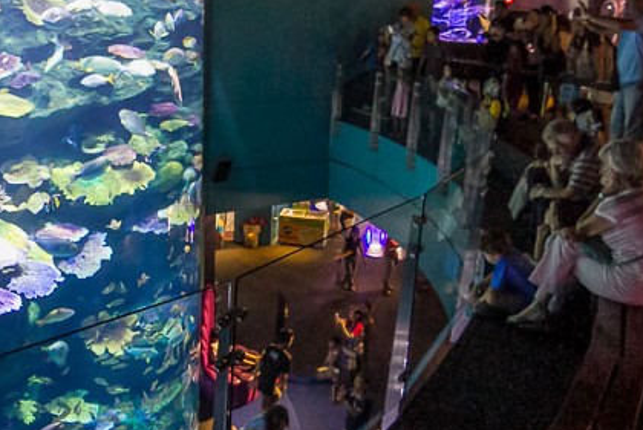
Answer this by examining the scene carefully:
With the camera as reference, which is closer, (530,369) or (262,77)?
(530,369)

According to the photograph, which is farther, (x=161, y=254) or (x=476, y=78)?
(x=476, y=78)

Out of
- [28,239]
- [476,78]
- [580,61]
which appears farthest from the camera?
[476,78]

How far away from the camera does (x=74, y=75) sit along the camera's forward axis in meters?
7.24

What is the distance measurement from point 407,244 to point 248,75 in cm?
794

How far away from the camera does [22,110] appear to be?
21.8 ft

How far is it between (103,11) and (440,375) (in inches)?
234

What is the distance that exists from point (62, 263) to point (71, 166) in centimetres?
113

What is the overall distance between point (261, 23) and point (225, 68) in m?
0.99

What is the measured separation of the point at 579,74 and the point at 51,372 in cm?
746

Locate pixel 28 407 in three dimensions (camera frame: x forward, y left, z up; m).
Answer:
(7.24, 3.28, -2.14)

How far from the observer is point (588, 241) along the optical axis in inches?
137

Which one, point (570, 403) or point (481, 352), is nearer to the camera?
point (570, 403)

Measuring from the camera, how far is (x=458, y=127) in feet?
19.5

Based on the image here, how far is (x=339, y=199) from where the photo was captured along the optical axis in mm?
11923

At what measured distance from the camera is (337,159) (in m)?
11.7

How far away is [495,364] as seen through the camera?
3.36m

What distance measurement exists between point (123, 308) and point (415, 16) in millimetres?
5912

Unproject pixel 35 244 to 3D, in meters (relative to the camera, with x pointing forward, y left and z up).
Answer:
(6.98, 3.11, -0.31)

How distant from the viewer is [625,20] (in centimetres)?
449

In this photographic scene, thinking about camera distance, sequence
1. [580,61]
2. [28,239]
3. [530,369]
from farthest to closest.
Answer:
[580,61], [28,239], [530,369]

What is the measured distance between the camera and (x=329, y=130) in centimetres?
1201

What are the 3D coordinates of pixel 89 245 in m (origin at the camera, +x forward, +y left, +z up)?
(7.68, 2.77, -0.36)
